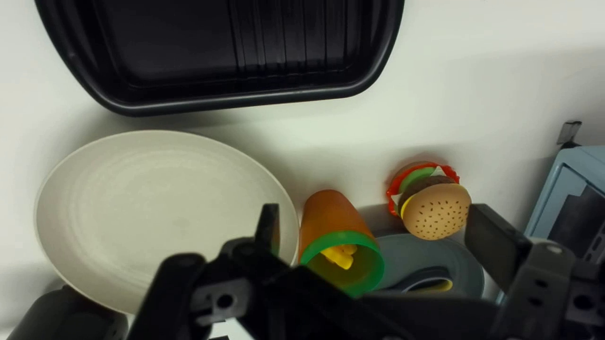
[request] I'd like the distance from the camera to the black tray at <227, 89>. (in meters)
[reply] 0.29 m
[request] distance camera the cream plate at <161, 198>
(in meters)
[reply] 0.35 m
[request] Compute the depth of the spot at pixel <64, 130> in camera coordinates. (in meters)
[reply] 0.31 m
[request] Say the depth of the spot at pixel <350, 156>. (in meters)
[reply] 0.35 m
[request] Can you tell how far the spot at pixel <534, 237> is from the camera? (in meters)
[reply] 0.38 m
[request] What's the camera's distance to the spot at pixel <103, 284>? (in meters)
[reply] 0.39 m
